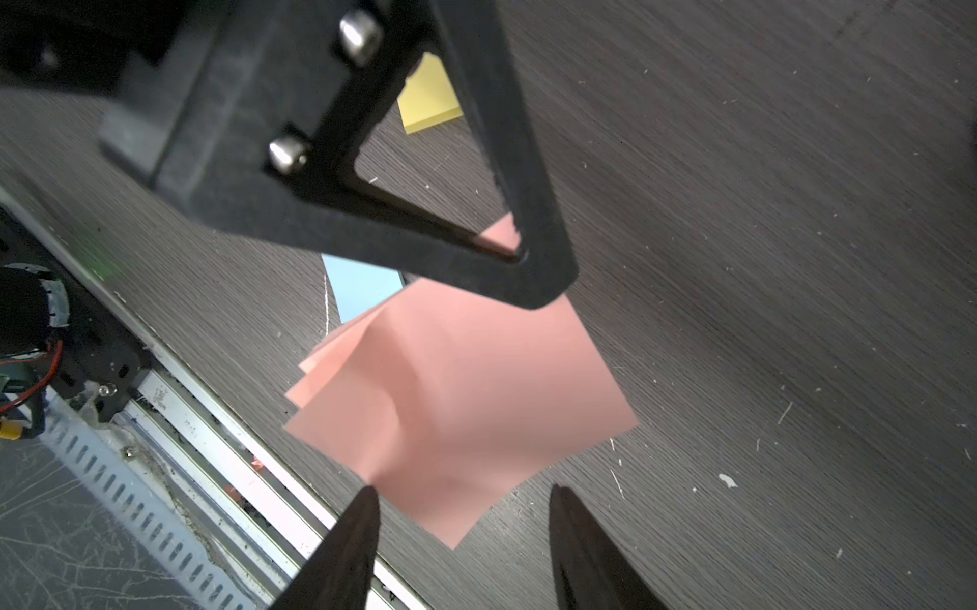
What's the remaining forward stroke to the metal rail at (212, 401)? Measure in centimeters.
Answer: 14.7cm in the pointing direction.
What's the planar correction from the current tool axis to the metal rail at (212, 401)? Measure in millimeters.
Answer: Move the gripper 206mm to the left and 94mm down.
